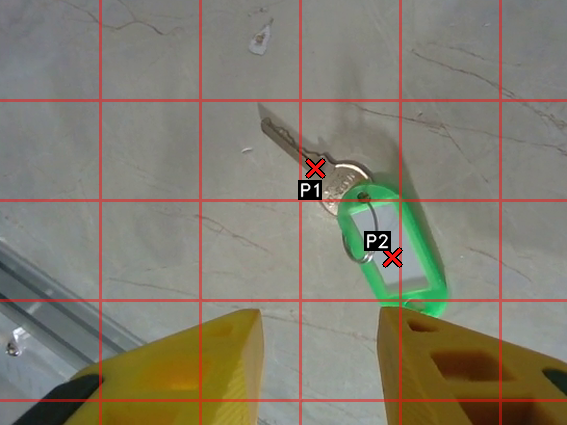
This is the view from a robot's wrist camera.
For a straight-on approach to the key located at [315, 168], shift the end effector 1 mm to the left and 19 mm up.
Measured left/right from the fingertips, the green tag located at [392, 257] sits 23 mm to the right.
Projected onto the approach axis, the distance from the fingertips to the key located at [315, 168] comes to 47 mm.
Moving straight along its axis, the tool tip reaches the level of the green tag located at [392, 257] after 34 mm.
